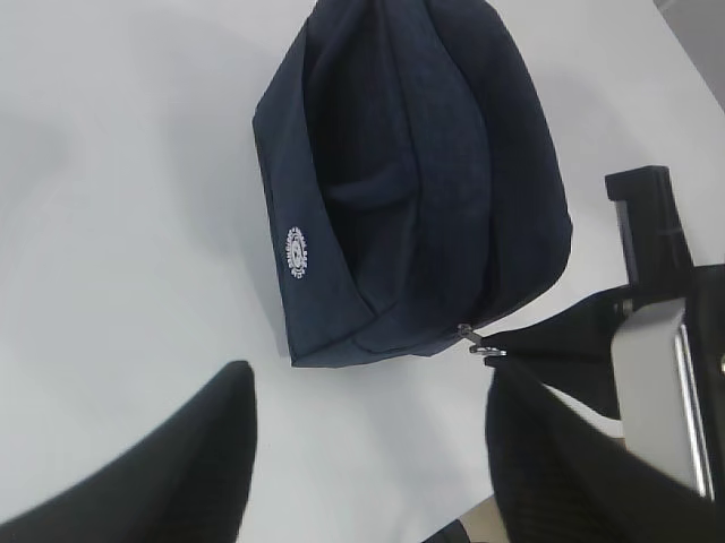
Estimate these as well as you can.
Query: Estimate the real-world distance between the spot at [697, 244] and the spot at [51, 475].
Result: about 61.2 cm
Query: Depth reading at the spot at [254, 500]?
Result: about 36.7 cm
Query: Is the camera more than 10 cm away from the spot at [646, 513]? Reply YES or NO.
Result: NO
Query: Depth estimate for the spot at [647, 83], please.
Result: about 65.4 cm
